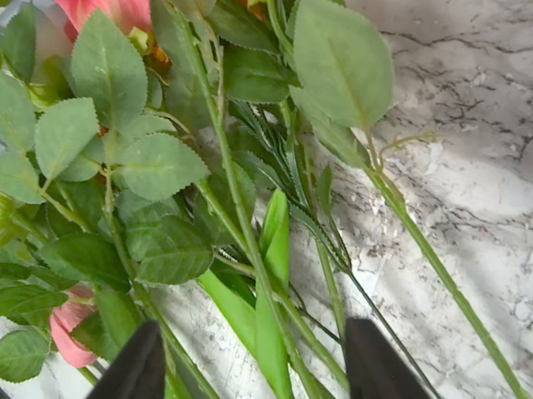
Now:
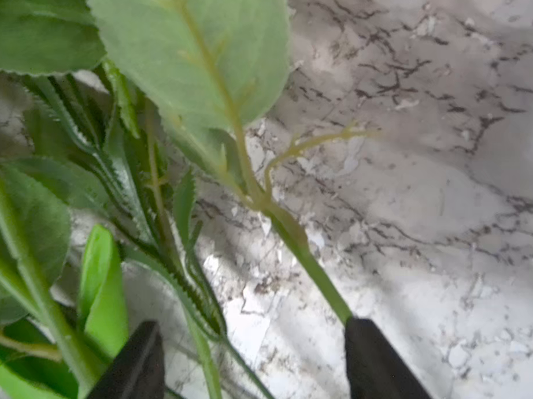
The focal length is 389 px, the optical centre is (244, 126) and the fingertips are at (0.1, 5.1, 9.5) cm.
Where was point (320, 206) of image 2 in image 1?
[412, 196]
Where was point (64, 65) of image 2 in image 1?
[269, 99]
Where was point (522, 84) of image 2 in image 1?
out of view
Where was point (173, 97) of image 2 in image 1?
[330, 111]
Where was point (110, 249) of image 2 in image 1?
[284, 205]
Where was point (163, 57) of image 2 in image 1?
[328, 90]
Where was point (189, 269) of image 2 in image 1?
[328, 223]
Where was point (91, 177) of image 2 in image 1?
[269, 168]
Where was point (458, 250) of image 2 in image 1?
[515, 229]
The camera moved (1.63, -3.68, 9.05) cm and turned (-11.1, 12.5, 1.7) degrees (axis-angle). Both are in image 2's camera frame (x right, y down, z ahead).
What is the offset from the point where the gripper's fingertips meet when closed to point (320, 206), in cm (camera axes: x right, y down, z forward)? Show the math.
Same point in image 1: (412, 196)
Lens distortion: small
With the camera's turn undone = (412, 196) rotated by (11.1, -12.5, -1.7) degrees = (318, 114)
Parallax in y = 114 - 206 = -92 px
Pixels from centre = 114 - 126 = -12 px
Depth = (focal length * move down - pixels from centre * move ahead) / parallax = (389 * (-3.68) - (-12) * 9.05) / (-92) = (-1431.52 - (-108.6)) / (-92) = -1322.92 / (-92) = 14.4 cm
Right of the camera = (x - centre x) * depth / focal length = (320 - 244) * 14.4 / 389 = 2.8 cm
Down from the camera = (y - centre y) * depth / focal length = (206 - 126) * 14.4 / 389 = 3.0 cm
Offset = (right, down, depth) - fingertips = (2.8, 3.0, 14.4) - (0.1, 5.1, 9.5) = (2.7, -2.1, 4.9) cm
Between the fingers? no
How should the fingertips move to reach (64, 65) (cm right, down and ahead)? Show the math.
Same point in image 1: (269, 99)
Lens distortion: small
With the camera's turn undone = (269, 99) rotated by (11.1, -12.5, -1.7) degrees = (181, 21)
Parallax in x = 181 - 64 = 117 px
Pixels from centre = 181 - 244 = -63 px
Depth = (focal length * move right - pixels from centre * move ahead) / parallax = (389 * 1.63 - (-63) * 9.05) / 117 = (634.07 - (-570.15)) / 117 = 1204.22 / 117 = 10.3 cm
Right of the camera = (x - centre x) * depth / focal length = (64 - 244) * 10.3 / 389 = -4.8 cm
Down from the camera = (y - centre y) * depth / focal length = (65 - 126) * 10.3 / 389 = -1.6 cm
Offset = (right, down, depth) - fingertips = (-4.8, -1.6, 10.3) - (0.1, 5.1, 9.5) = (-4.9, -6.7, 0.8) cm
Between the fingers? no
